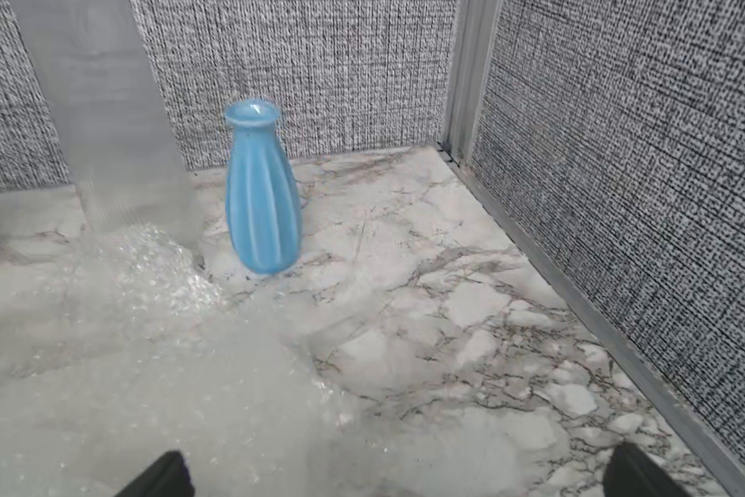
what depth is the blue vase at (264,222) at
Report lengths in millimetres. Roughly 315 millimetres
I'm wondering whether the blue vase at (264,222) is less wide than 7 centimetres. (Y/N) Y
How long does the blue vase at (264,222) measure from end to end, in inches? Roughly 5.1 inches
